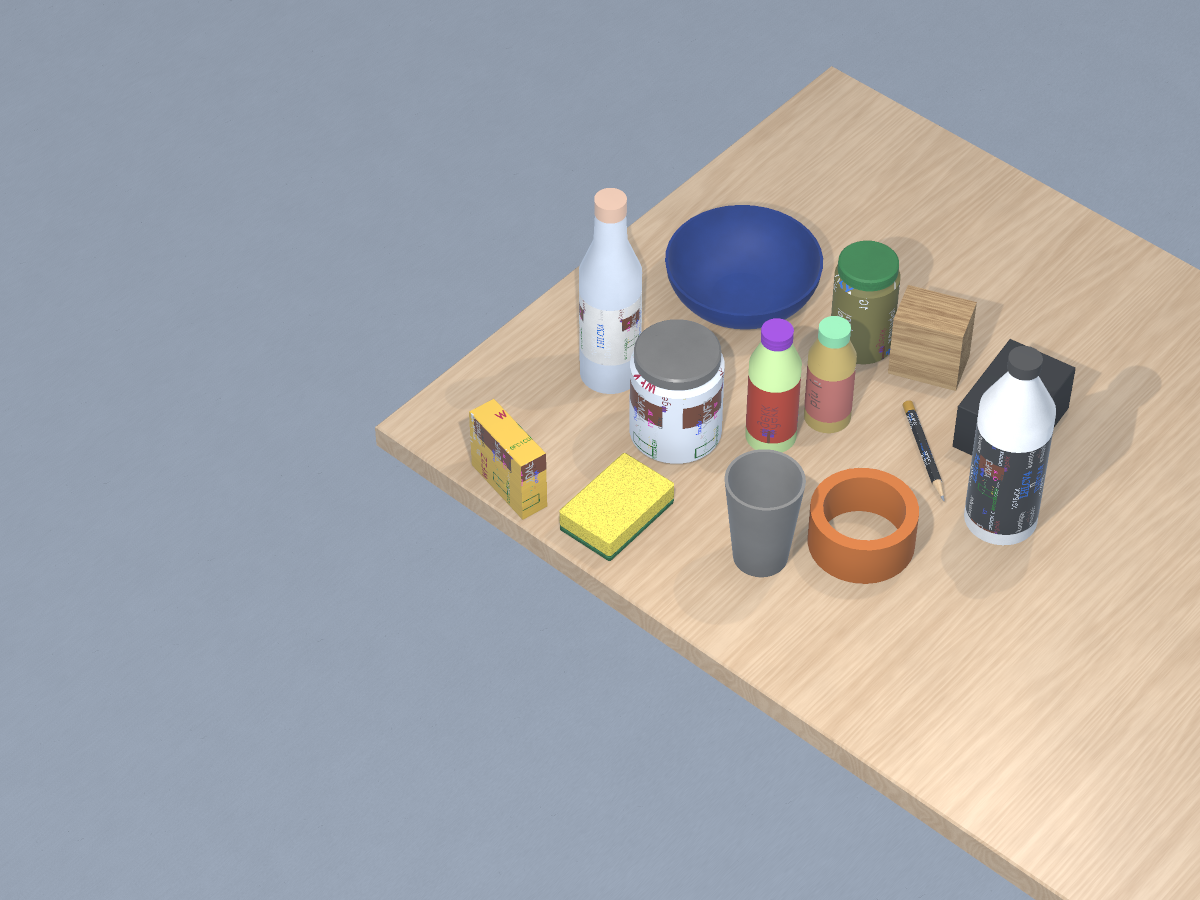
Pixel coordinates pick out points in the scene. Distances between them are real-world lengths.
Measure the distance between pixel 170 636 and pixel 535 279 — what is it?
0.770 meters

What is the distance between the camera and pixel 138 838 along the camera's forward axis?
3378 millimetres

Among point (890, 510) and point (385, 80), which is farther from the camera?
point (385, 80)

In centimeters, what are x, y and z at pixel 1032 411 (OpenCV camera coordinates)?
(38.3, -3.4, 254.3)

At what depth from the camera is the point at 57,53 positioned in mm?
4319

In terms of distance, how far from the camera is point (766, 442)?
8.946ft

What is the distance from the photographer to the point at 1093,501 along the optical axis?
2.698 meters

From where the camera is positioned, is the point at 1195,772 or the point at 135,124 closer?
the point at 1195,772

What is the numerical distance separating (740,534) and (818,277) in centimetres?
34.5

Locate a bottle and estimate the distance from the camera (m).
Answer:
(830, 377), 2.698 m

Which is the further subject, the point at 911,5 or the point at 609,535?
the point at 911,5

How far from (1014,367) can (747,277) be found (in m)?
0.443

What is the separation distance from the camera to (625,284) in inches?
105.80

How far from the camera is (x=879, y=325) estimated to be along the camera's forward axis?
2771mm

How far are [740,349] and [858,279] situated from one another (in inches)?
6.29

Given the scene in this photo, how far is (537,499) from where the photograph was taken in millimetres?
2677

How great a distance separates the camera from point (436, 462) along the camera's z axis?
8.964 feet

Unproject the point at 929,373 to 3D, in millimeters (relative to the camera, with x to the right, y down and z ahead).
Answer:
(320, -74, 2788)
